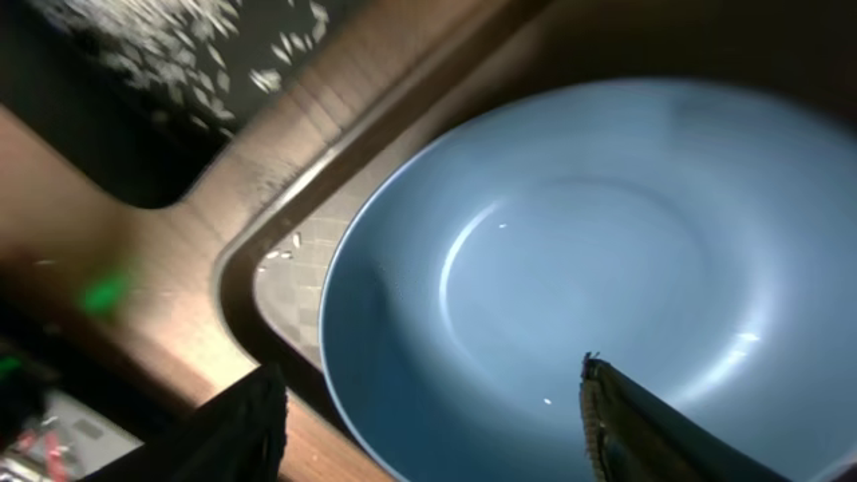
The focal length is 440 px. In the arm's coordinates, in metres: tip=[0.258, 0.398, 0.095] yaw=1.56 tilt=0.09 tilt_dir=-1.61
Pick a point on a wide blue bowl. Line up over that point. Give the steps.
Wide blue bowl: at (620, 222)
Where the gripper would land: (447, 227)
Offset right in the image: about 0.072 m
Offset up in the image: about 0.003 m
Image right, in the arm's axes = (cos(yaw), sin(yaw)) = (cos(1.56), sin(1.56)) = (0.011, 1.000)
Image up, in the arm's axes = (-sin(yaw), cos(yaw)) = (-1.000, 0.011)
Move = offset right * image right + offset up * image up = 0.072 * (0.011, 1.000) + 0.003 * (-1.000, 0.011) = (-0.002, 0.072) m
New position = tip + move = (0.258, 0.398) + (-0.002, 0.072) = (0.256, 0.470) m
Length of the move = sqrt((-0.002)^2 + 0.072^2) = 0.072 m
Lined up before the move (within 0.02 m)? 0.072 >= 0.02, so no
